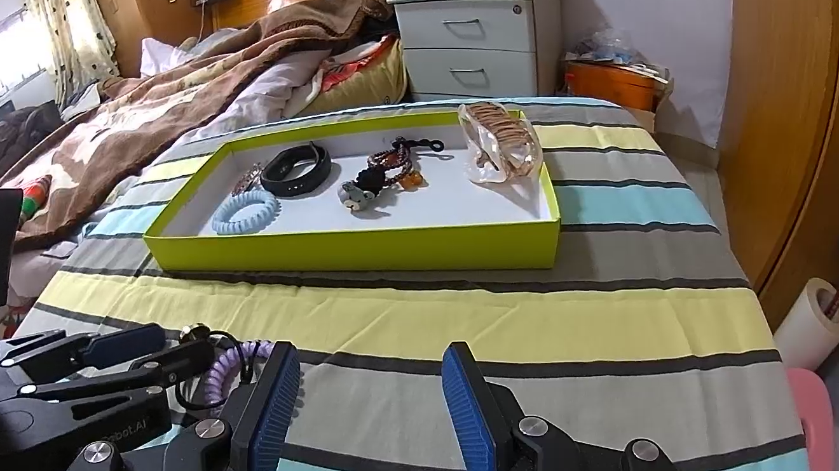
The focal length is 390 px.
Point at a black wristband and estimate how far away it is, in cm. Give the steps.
Position in the image: (273, 176)
Edge pixels: (260, 178), (330, 163)
Span in pixels = sqrt((330 - 260)**2 + (178 - 163)**2) = 72 px
True span ~ 6.0 cm
Distance = focal length * true span / span in pixels = 390 * 6.0 / 72 = 32.5 cm
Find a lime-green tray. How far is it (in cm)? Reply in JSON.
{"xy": [425, 237], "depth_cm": 20.0}
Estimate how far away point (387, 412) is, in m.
0.161
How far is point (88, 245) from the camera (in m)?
0.344
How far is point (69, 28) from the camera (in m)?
1.713
